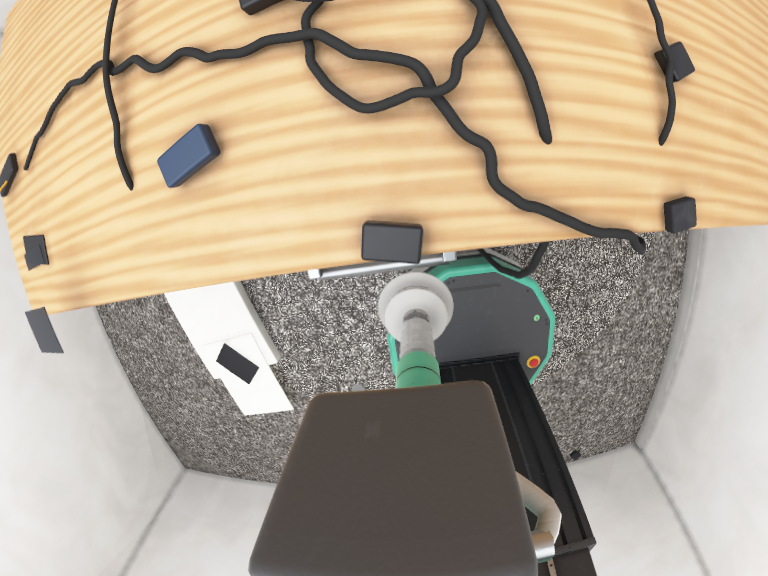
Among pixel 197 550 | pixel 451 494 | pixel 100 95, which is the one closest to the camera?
pixel 451 494

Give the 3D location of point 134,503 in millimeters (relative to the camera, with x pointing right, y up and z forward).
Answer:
(-1566, -1353, 1257)

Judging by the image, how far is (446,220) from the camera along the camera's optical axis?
0.372 m

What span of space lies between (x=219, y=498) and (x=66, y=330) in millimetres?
1394

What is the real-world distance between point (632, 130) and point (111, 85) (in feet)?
2.578

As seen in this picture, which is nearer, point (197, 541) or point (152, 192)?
point (152, 192)

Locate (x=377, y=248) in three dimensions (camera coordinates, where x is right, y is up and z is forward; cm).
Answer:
(-0.7, 4.5, 36.4)

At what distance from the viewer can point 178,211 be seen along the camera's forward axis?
38.9cm

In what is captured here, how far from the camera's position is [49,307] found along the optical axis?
494 millimetres

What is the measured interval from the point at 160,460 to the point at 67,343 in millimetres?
1034

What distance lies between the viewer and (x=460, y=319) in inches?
36.78

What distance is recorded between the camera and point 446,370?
966 mm

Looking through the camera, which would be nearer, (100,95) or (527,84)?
(527,84)

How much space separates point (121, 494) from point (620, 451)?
3069 millimetres

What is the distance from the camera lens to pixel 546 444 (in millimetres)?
614

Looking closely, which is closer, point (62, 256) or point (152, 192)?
point (152, 192)

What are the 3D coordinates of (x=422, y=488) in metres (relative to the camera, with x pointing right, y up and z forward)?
(0.004, -0.023, 0.032)

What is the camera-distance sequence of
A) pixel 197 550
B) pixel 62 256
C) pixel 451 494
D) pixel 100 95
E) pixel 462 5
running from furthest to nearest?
1. pixel 197 550
2. pixel 62 256
3. pixel 100 95
4. pixel 462 5
5. pixel 451 494

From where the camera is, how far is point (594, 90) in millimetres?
291

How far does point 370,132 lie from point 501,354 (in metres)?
0.838

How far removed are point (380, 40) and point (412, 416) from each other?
397 millimetres

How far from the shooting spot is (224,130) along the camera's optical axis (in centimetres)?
34.6

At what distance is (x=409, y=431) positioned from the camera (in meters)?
0.042
